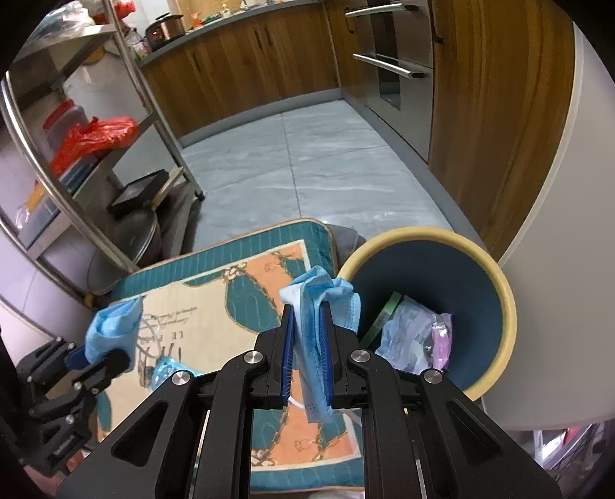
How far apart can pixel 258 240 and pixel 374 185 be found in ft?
1.742

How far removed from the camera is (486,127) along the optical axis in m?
0.318

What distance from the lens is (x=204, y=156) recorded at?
48.72 inches

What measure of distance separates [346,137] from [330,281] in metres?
1.066

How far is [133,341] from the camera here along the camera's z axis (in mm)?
122

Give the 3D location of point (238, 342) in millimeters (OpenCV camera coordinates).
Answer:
(-99, 126, 310)

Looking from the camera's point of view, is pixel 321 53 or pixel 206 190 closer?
pixel 206 190

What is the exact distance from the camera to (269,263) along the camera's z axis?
1.232 feet

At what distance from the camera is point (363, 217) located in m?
0.703

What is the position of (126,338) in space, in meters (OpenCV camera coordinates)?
(-0.121, 0.056, 0.116)

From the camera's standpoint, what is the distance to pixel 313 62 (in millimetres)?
1122

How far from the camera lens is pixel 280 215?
0.780 m

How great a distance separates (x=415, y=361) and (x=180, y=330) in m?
0.408

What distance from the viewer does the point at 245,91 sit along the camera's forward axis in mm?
1218

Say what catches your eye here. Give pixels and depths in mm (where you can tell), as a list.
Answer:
- blue blister pack (165, 370): 297 mm
- yellow-rimmed blue trash bin (496, 276): 250 mm
- white wall (557, 268)
- steel shelf rack (136, 75)

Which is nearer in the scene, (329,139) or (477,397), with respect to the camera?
(477,397)

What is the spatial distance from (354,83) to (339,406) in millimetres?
1358

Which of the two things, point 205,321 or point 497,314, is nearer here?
point 497,314
